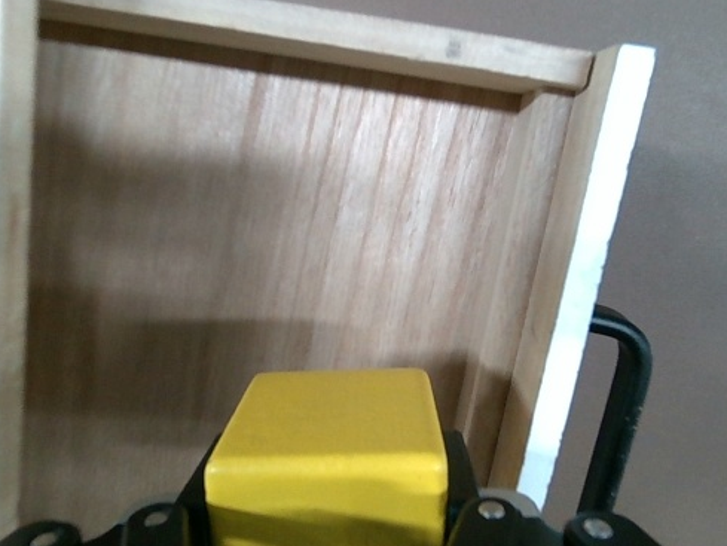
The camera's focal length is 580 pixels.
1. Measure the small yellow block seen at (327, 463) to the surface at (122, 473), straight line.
It comes to 13.3 cm.
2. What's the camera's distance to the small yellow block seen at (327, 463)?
It's 11.9 cm away.
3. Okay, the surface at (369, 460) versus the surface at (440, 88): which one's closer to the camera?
The surface at (369, 460) is closer to the camera.
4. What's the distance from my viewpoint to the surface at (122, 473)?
It's 21.7 cm away.
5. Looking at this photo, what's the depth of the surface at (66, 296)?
I'd say 20.3 cm.
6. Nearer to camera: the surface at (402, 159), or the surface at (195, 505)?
Going with the surface at (195, 505).
